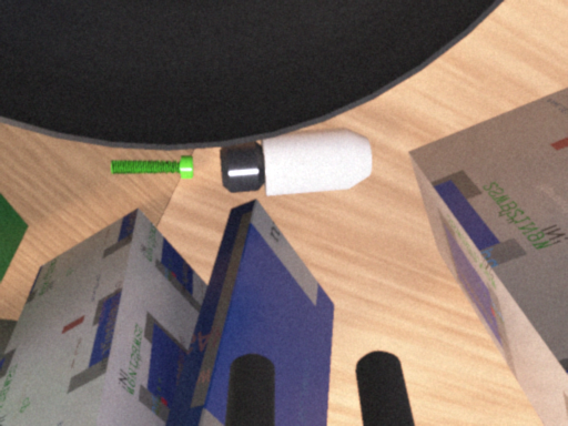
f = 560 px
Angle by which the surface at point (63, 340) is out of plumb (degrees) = 0
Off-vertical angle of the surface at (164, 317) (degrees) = 0
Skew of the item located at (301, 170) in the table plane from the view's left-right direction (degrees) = 2
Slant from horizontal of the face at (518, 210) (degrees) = 90
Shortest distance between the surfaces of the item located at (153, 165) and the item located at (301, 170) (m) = 0.009
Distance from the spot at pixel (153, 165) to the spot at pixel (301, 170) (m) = 0.049
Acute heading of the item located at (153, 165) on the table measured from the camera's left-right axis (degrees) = 3
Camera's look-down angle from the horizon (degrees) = 58
